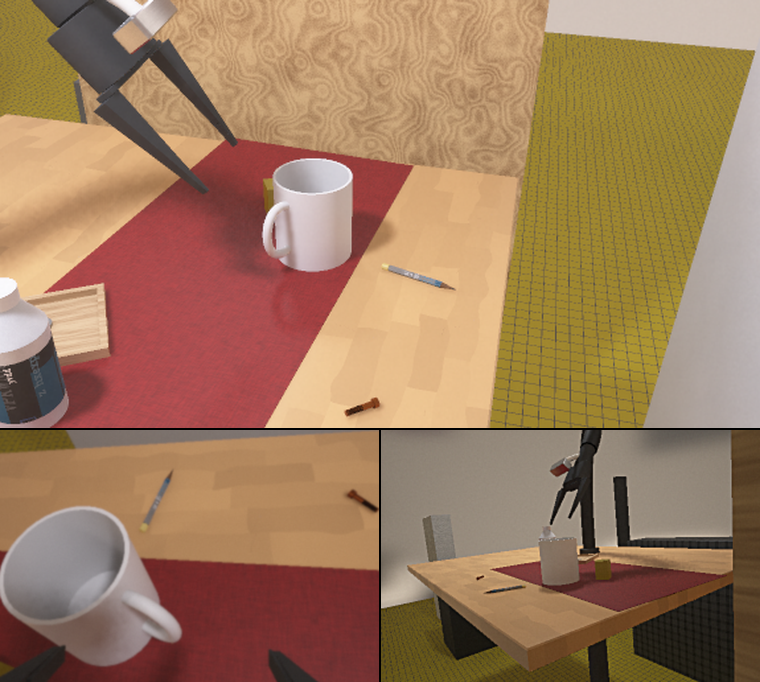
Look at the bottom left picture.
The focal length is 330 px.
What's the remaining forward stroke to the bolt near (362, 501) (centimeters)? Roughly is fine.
20 cm.
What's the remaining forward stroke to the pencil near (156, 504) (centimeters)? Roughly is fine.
23 cm.
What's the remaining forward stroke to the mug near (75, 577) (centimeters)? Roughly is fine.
17 cm.
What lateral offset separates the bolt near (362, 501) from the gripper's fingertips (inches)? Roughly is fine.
Right 7 in.
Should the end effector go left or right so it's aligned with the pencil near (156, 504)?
Left.
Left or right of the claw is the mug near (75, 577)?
Left.
